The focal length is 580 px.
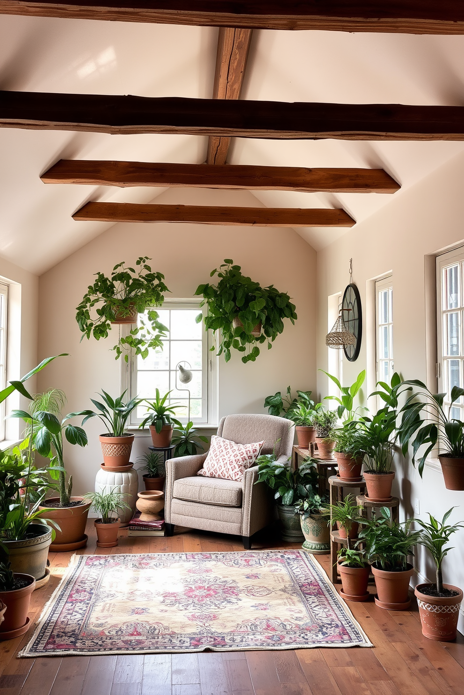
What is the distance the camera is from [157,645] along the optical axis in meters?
2.89

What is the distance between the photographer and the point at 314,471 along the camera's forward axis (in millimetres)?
4449

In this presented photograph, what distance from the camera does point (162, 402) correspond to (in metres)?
5.35

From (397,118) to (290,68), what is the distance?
1108mm

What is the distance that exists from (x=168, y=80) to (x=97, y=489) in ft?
11.0

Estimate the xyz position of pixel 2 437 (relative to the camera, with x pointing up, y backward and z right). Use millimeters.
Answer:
(-753, -4836, -1923)

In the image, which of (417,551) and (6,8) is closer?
(6,8)

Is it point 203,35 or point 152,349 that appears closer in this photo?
point 203,35

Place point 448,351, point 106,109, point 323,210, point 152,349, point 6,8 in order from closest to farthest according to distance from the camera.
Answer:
point 6,8
point 106,109
point 448,351
point 323,210
point 152,349

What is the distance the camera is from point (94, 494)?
15.4 feet

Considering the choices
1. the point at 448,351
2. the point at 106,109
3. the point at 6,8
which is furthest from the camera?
the point at 448,351

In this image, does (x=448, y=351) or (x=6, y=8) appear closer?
(x=6, y=8)

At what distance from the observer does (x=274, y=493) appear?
480 centimetres

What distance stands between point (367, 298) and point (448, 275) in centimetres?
115

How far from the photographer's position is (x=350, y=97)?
340 centimetres

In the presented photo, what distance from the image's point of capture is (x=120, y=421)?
5152 millimetres

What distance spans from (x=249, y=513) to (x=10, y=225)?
8.93 feet

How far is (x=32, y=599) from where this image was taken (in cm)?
351

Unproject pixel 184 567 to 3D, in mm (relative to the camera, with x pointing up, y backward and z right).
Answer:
(-1533, -4020, -327)

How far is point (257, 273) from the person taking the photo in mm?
5859

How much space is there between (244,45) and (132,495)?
3.63m

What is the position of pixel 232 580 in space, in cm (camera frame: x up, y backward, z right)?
(-153, -379, 0)

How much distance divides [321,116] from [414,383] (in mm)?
1447
